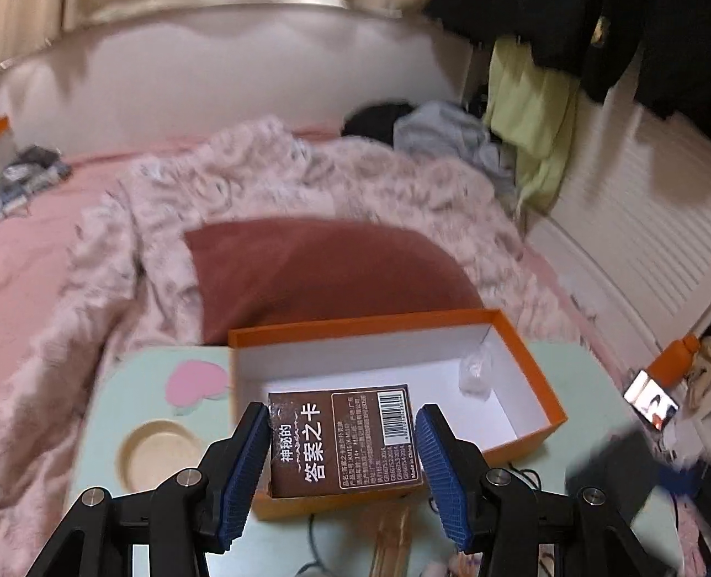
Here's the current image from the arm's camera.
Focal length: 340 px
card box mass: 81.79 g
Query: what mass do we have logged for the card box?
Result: The card box is logged at 81.79 g.
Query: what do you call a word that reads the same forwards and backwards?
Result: It's called a palindrome.
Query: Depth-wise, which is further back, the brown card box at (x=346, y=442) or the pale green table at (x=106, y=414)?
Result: pale green table
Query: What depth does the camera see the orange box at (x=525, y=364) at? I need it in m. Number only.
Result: 0.268
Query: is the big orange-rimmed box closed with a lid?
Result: No, its top is open.
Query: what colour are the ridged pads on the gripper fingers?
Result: dark blue
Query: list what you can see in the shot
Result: A gripper, a small brown box with Chinese text, an open orange and white box, a pale green table, a bed with pink bedding, a dark reddish pillow, hanging clothes, an orange bottle and a lit phone screen.
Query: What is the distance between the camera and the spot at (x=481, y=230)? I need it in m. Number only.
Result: 0.773
